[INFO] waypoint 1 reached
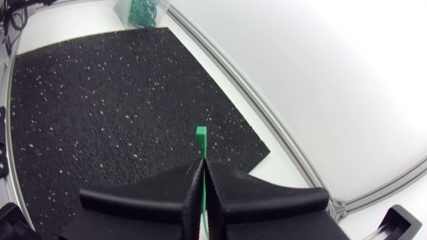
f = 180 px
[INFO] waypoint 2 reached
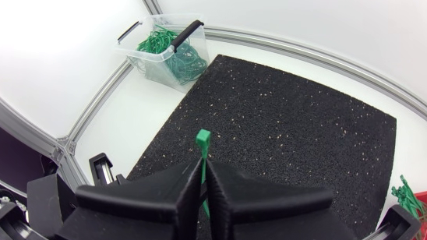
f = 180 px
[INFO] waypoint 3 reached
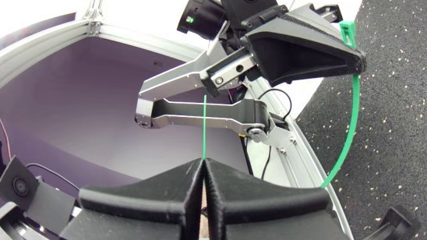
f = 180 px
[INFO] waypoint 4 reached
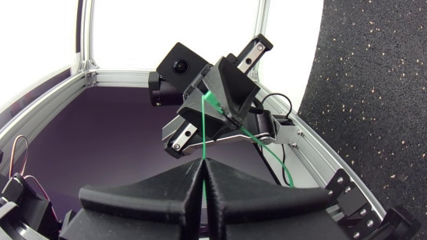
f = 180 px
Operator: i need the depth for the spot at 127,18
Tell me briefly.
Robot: 58.7 cm.
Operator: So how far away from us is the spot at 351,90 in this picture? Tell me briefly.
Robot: Estimated at 28.6 cm.
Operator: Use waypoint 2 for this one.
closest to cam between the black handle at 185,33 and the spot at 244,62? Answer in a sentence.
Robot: That's the black handle at 185,33.
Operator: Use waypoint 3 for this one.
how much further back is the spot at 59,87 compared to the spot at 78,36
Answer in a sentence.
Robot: It's 58.4 cm deeper.
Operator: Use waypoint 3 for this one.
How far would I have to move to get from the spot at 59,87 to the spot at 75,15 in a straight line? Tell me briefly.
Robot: Roughly 101.5 cm in a straight line.
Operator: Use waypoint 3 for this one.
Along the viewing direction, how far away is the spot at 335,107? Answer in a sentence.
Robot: The camera is 32.0 cm from the spot at 335,107.
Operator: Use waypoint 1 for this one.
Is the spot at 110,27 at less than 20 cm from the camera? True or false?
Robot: False.
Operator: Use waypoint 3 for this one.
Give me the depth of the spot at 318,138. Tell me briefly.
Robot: Approximately 34.8 cm.
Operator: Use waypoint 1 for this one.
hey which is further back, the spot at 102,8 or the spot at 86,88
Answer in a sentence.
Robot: The spot at 102,8 is the farther one.
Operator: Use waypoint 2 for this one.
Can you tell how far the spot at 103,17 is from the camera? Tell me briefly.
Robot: Around 49.7 cm.
